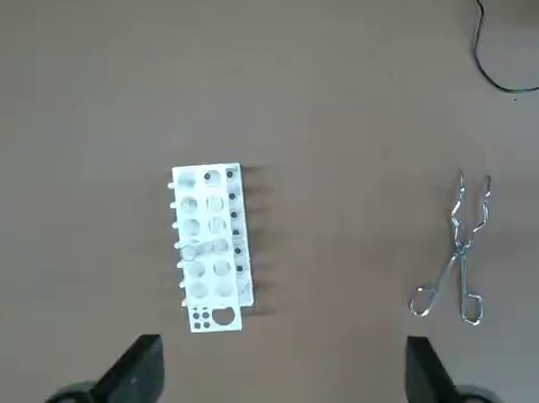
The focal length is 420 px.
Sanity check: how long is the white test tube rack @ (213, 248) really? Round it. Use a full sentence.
The overall length of the white test tube rack @ (213, 248) works out to 9 inches.

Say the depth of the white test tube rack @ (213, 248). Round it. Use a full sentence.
The camera's distance to the white test tube rack @ (213, 248) comes out to 21 inches.

